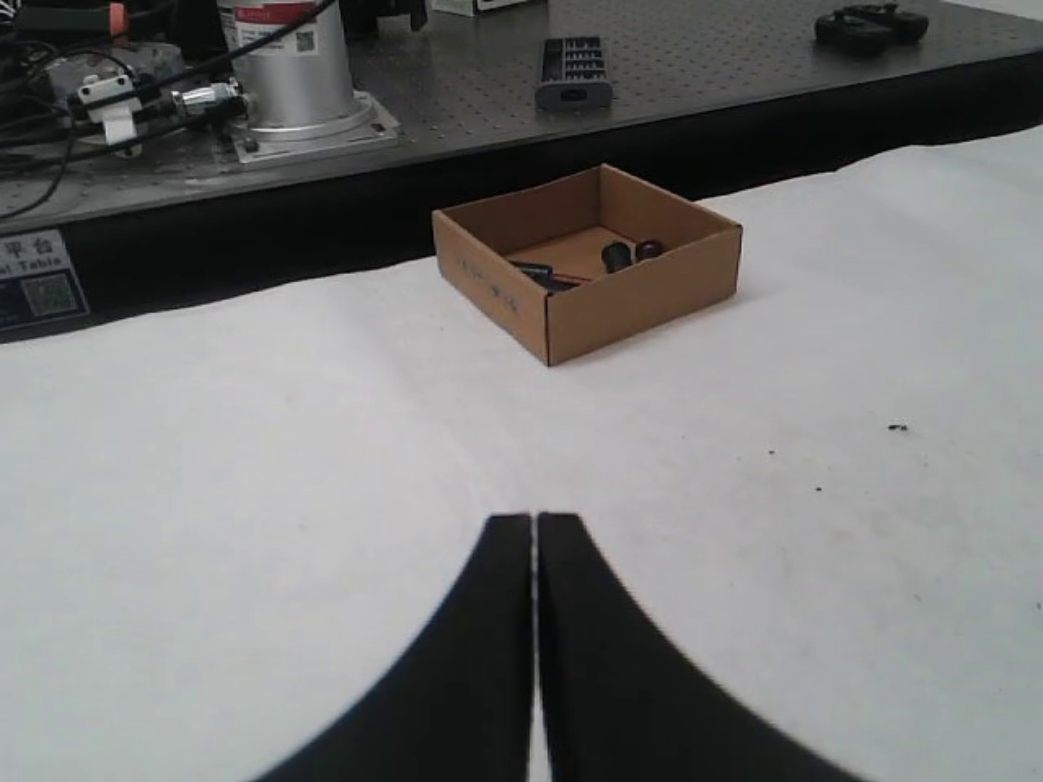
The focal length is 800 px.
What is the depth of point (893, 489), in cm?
37.9
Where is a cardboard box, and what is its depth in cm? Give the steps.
Location: (636, 300)
Edge pixels: (465, 296), (735, 221)
Size in the image = sqrt((735 - 465)^2 + (296 - 221)^2) = 280 px
Actual size: about 18.2 cm
Depth = focal length * actual size / size in the image = 800 * 18.2 / 280 = 52.0 cm
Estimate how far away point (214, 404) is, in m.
0.463
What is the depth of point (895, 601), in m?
0.325
